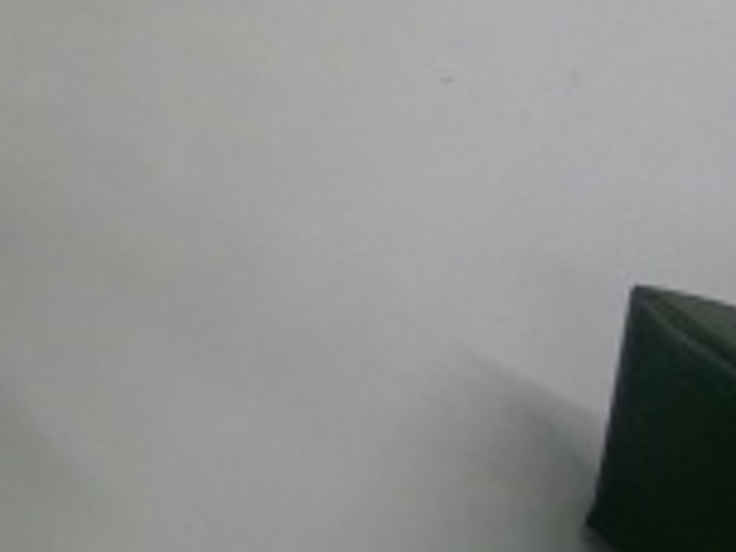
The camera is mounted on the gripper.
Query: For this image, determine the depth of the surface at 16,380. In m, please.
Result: approximately 0.109 m
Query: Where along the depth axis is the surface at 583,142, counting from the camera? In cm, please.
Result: approximately 13.7 cm
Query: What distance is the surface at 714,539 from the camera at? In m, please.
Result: approximately 0.086 m
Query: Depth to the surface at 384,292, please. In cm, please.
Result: approximately 12.2 cm
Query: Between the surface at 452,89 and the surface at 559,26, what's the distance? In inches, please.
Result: approximately 0.7 in
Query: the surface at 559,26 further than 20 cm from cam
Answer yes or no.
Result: no
